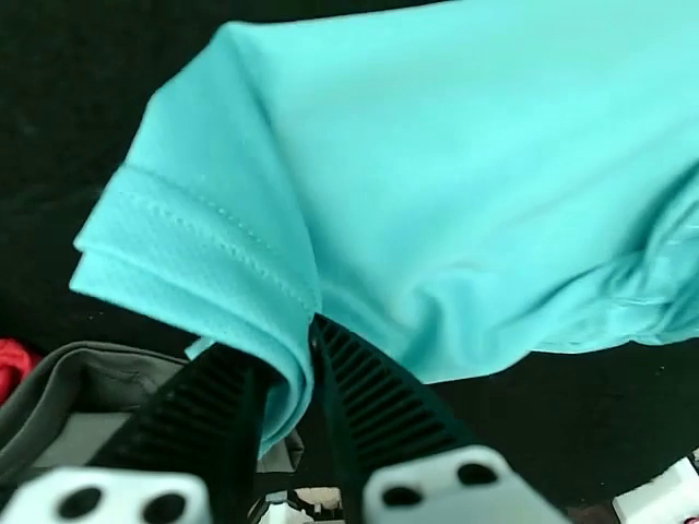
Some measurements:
> what depth is the surface at (x=542, y=252) at
(Unit: centimeters) Format: JSON
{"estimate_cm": 16.6}
> Say whether the surface at (x=496, y=199) sits closer to the lens than the surface at (x=508, y=285) does. Format: JSON
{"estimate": true}
> Find the distance between the surface at (x=93, y=146) and the camera. (Unit: centimeters) Format: JSON
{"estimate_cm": 14.3}
> Next, the distance between the surface at (x=626, y=427) and the surface at (x=93, y=146). (Unit: centimeters) Format: JSON
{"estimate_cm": 25.6}
> Could you check if the surface at (x=187, y=505) is closer to the camera than 5 cm? Format: JSON
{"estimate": false}
> Range to the surface at (x=648, y=202) in centimeters? Format: JSON
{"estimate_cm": 15.5}
